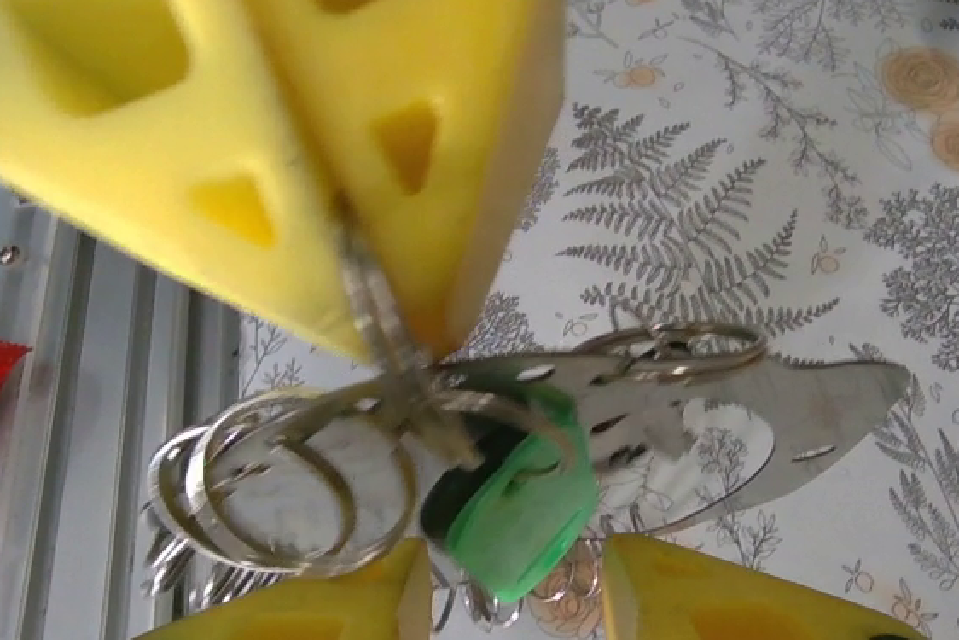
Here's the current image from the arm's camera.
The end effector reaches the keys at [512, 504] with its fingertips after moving 0.1 centimetres left, 1.0 centimetres up and 0.2 centimetres forward.
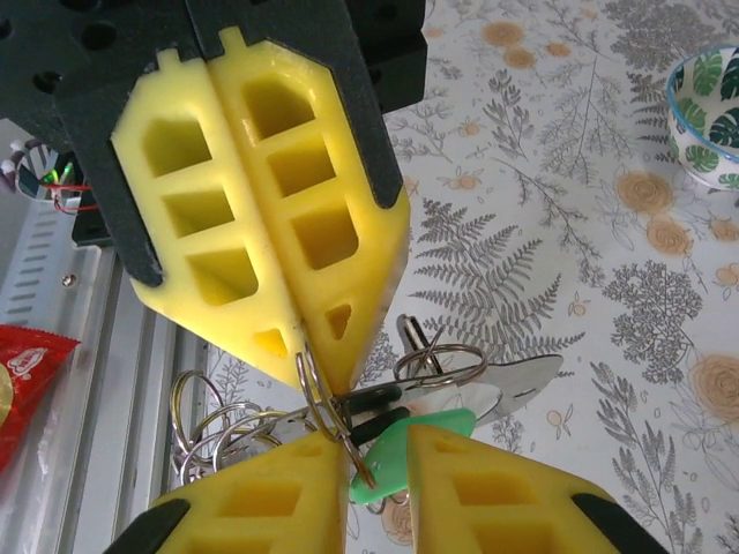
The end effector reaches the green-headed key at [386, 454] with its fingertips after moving 0.2 centimetres right, 0.5 centimetres down and 0.4 centimetres forward.
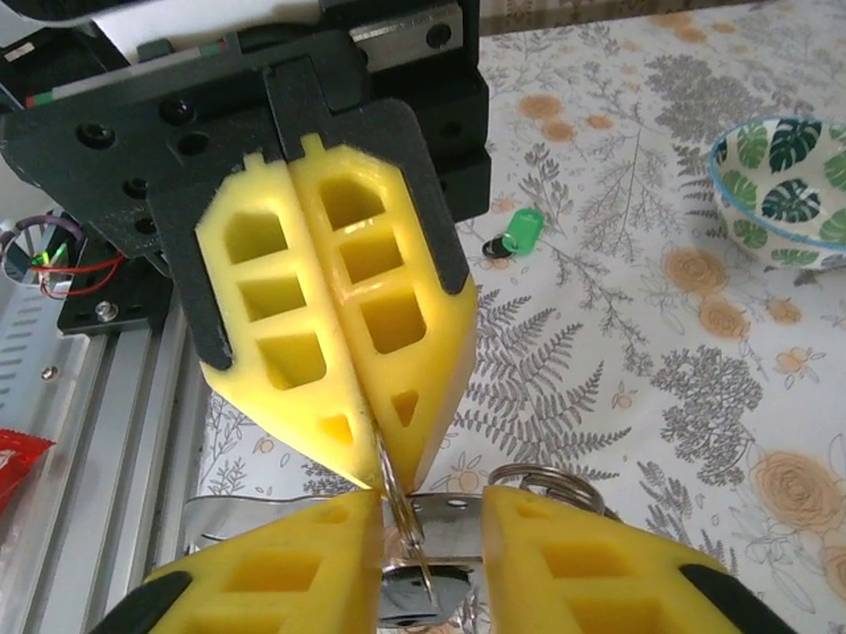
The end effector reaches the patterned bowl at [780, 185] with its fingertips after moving 25.3 centimetres right, 0.3 centimetres up and 29.7 centimetres forward.
